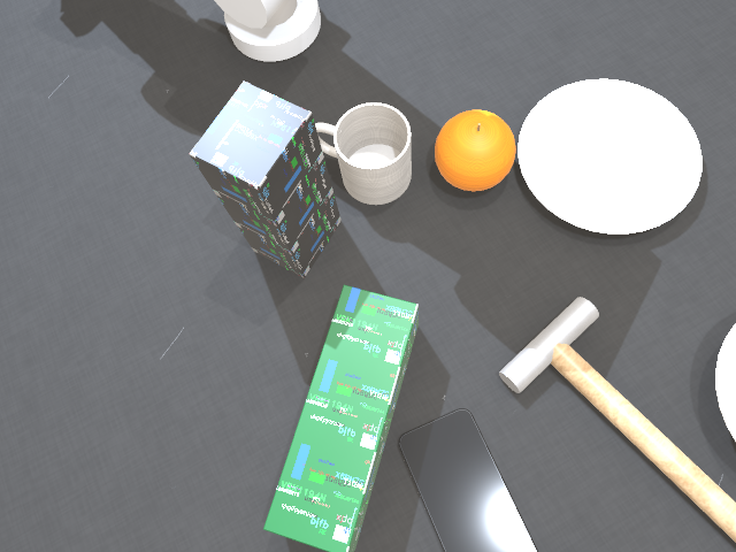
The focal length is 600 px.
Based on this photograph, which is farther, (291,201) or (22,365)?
(22,365)

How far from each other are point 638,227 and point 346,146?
12.37 inches

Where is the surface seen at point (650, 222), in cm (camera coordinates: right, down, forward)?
(28.6, -5.4, 60.7)

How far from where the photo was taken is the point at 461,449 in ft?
1.825

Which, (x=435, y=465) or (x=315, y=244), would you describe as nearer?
(x=435, y=465)

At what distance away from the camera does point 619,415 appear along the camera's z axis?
21.31 inches

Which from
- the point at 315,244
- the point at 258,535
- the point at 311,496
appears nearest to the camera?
the point at 311,496

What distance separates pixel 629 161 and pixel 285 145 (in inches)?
15.59

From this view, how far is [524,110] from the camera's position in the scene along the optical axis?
0.684 metres

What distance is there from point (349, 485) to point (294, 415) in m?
0.117

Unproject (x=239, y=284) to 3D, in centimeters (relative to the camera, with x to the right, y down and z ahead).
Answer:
(-13.7, 0.9, 63.8)

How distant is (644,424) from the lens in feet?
1.756

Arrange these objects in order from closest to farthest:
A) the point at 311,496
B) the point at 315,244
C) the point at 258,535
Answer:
1. the point at 311,496
2. the point at 258,535
3. the point at 315,244

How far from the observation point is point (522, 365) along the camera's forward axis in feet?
1.839

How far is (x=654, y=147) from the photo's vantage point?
0.650 meters

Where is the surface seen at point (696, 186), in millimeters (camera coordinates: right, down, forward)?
(337, -91, 615)

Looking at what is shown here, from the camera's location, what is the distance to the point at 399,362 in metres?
0.522

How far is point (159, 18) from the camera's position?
772 millimetres

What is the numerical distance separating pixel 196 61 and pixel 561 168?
460mm

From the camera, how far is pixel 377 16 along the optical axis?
29.40 inches

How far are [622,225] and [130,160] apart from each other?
21.74 inches

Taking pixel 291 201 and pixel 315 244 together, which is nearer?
pixel 291 201

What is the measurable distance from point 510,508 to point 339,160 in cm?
36.8
